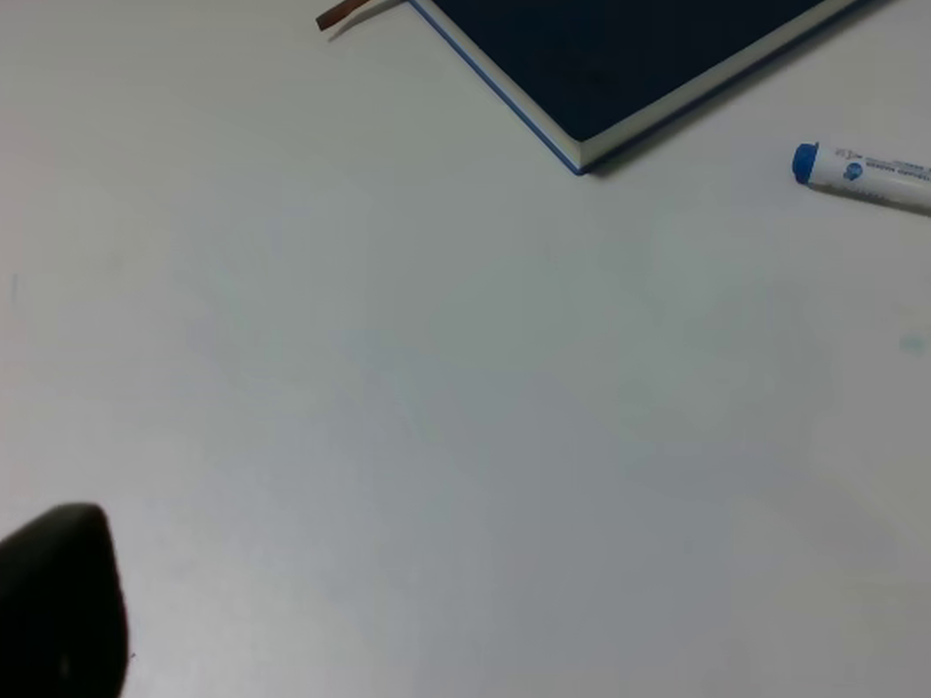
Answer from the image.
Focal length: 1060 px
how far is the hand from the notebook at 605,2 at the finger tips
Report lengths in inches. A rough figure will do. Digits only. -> 15
